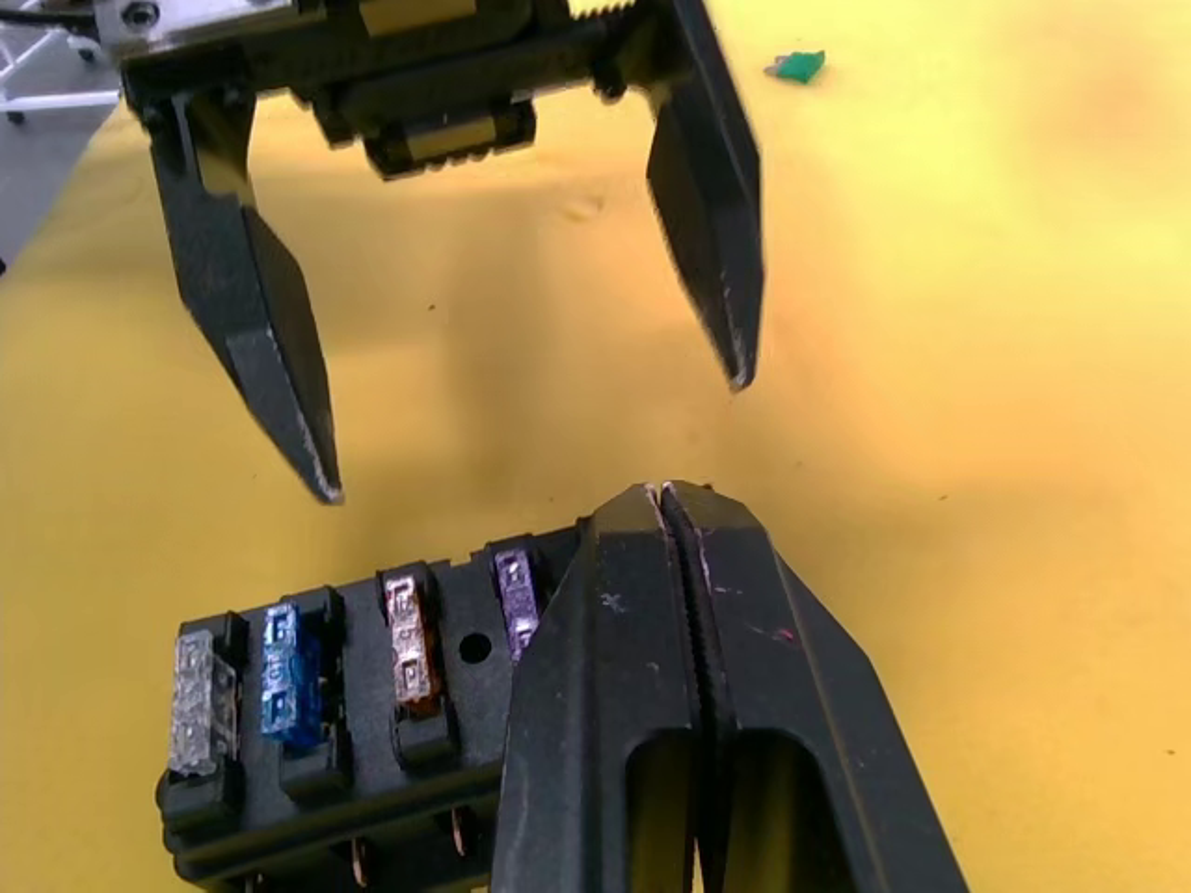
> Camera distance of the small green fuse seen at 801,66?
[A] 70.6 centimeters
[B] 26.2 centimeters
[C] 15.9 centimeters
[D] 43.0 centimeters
B
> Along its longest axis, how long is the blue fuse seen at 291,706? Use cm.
2.0 centimeters.
